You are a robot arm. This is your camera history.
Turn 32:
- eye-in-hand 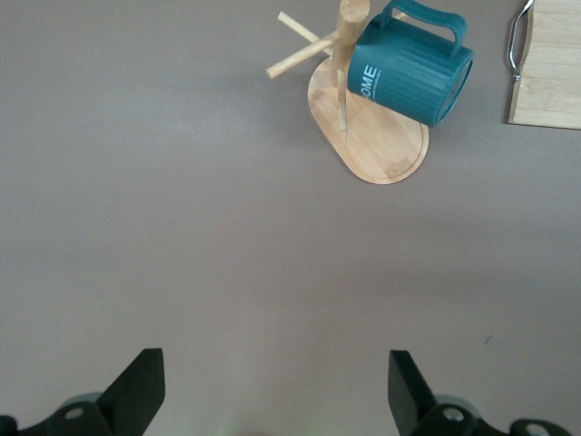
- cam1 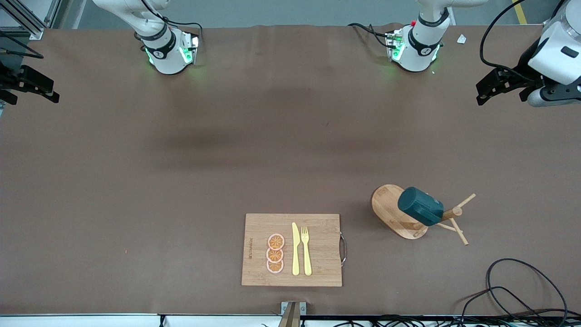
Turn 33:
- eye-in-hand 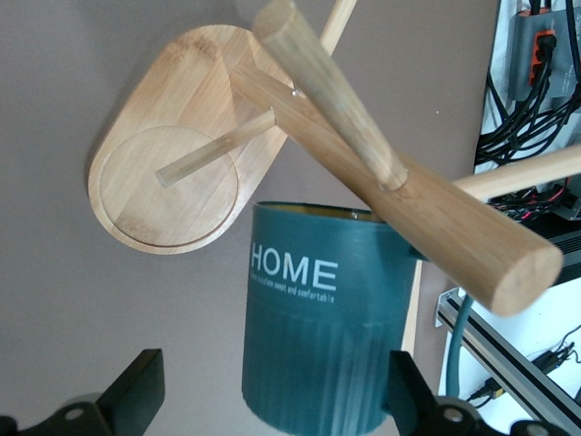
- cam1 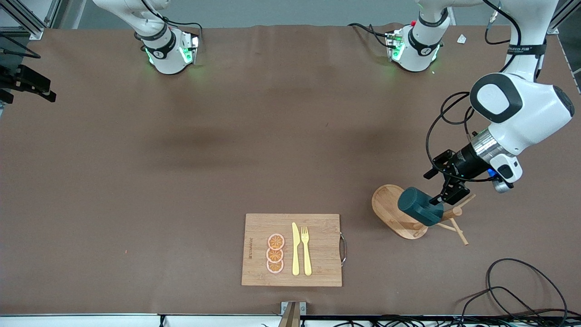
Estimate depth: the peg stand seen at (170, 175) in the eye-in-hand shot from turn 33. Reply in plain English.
Roughly 20.2 cm.
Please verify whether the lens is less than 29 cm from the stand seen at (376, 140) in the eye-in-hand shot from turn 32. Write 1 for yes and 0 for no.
0
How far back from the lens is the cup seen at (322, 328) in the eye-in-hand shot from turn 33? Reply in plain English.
Maybe 15.1 cm.
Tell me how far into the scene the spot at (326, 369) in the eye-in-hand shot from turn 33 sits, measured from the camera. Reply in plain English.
Roughly 15.3 cm from the viewpoint.
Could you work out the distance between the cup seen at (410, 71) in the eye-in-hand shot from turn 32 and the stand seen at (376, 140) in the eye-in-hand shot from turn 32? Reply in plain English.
The distance is about 25.0 cm.
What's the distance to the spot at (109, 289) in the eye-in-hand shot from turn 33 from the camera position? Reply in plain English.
It's 38.3 cm away.
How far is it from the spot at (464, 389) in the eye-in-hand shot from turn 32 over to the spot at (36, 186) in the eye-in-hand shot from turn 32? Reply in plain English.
They're about 82.0 cm apart.
